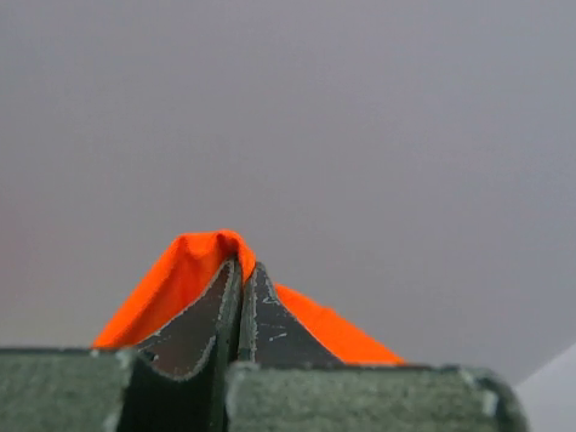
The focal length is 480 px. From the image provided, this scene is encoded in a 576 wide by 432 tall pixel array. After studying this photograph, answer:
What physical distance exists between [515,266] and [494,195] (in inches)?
5.93

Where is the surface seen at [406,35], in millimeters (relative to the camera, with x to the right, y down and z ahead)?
(114, -174, 461)

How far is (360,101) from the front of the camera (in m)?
0.495

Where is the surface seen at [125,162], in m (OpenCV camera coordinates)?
(-0.172, -0.057, 0.495)

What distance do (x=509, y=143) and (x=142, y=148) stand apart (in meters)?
0.415

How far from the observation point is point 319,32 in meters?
0.445

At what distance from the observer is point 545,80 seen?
51.6cm

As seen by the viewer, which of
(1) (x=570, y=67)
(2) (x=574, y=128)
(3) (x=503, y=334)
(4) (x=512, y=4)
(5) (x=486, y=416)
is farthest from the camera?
(3) (x=503, y=334)

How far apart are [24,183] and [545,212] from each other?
0.638m

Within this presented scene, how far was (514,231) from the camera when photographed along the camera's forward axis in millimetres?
650

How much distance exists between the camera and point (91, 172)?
1.632 ft

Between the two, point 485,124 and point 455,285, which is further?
point 455,285

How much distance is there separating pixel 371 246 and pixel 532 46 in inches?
11.40

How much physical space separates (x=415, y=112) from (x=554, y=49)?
152 millimetres

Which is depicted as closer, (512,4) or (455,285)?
(512,4)

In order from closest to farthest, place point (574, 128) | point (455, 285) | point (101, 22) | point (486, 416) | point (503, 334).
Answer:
point (486, 416) → point (101, 22) → point (574, 128) → point (455, 285) → point (503, 334)

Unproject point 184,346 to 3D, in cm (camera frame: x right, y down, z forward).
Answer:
(-1.8, 2.2, 8.0)

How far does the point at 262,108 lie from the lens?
48.4 centimetres

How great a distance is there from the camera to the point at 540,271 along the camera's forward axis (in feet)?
2.326

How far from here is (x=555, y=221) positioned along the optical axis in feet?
2.133

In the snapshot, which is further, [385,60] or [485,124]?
[485,124]

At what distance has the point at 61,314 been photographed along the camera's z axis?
622 mm

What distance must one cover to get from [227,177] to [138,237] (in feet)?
0.440
